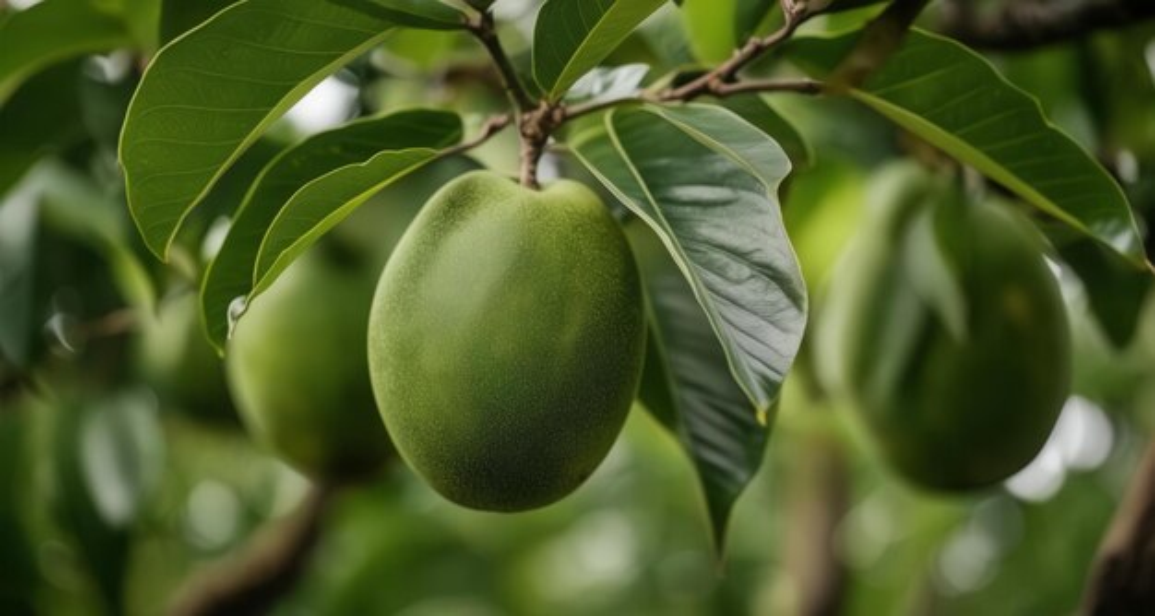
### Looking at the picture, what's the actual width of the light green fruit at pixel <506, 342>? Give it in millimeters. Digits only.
71

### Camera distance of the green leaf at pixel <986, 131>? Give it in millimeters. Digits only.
616

